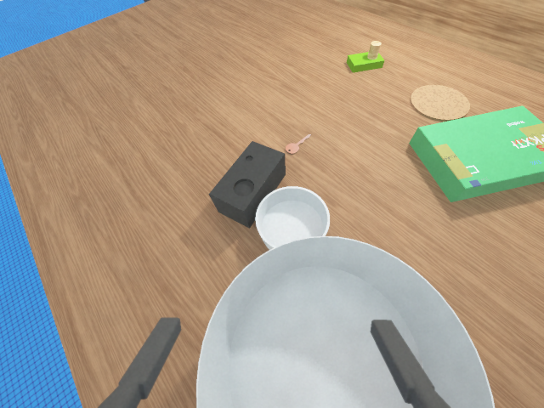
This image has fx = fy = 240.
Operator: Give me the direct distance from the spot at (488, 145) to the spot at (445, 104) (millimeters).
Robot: 131 millimeters
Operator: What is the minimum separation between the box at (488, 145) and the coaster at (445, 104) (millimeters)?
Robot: 27 millimeters
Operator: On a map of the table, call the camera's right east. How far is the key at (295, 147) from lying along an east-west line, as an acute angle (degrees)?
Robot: 42°
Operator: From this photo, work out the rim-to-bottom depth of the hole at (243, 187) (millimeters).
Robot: 5 millimeters
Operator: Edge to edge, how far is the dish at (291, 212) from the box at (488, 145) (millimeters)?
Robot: 172 millimeters
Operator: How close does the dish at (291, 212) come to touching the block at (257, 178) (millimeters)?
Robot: 5 millimeters
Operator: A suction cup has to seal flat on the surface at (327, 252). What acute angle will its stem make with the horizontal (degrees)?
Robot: 3°
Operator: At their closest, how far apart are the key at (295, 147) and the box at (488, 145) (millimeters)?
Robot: 155 millimeters
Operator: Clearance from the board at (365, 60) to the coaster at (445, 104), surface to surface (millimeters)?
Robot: 90 millimeters
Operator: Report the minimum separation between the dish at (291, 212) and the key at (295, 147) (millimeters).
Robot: 87 millimeters
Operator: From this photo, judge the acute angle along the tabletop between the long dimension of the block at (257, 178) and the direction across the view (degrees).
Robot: 60°
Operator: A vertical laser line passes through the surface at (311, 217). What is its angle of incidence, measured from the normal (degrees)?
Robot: 0°
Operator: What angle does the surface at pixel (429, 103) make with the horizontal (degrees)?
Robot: 0°
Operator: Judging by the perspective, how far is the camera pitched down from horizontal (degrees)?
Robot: 59°
